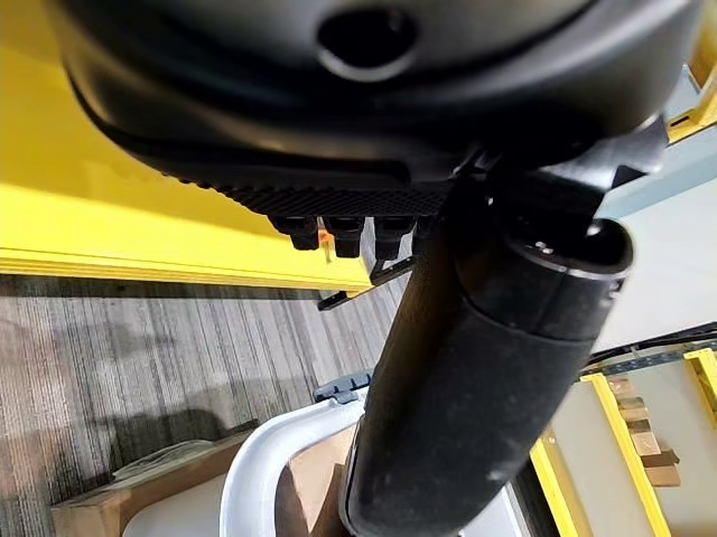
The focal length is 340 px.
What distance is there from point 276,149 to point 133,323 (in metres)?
0.657

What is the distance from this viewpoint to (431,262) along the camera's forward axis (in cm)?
7.6

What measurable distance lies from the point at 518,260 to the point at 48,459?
63.6 centimetres

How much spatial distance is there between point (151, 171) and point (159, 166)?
20.81 inches

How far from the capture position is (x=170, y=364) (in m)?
0.600

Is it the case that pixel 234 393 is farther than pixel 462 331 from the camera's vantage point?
Yes

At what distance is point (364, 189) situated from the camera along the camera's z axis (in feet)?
0.240

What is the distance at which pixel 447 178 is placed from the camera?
0.068m

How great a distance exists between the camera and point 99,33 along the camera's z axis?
0.046m

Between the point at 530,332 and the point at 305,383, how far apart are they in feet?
2.693

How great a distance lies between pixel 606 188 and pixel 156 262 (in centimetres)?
52.1

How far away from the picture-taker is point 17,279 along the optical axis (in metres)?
0.477

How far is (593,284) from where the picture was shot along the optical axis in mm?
64

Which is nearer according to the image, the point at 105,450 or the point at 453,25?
the point at 453,25

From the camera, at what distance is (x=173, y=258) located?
478 millimetres

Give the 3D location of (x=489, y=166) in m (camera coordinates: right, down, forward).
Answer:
(0.022, -0.022, 0.064)

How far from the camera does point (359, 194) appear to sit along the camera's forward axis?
0.076 m

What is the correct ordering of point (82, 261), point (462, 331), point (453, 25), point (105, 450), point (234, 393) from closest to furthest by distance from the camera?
point (453, 25) → point (462, 331) → point (82, 261) → point (105, 450) → point (234, 393)

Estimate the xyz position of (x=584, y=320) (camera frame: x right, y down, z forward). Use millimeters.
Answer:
(42, 8, 68)

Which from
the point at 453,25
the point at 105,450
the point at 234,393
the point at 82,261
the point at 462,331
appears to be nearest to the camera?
the point at 453,25

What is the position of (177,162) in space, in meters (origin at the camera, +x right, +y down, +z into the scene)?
(-0.036, -0.022, 0.063)

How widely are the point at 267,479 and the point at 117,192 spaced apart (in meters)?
0.424

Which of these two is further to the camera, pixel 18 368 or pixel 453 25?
pixel 18 368
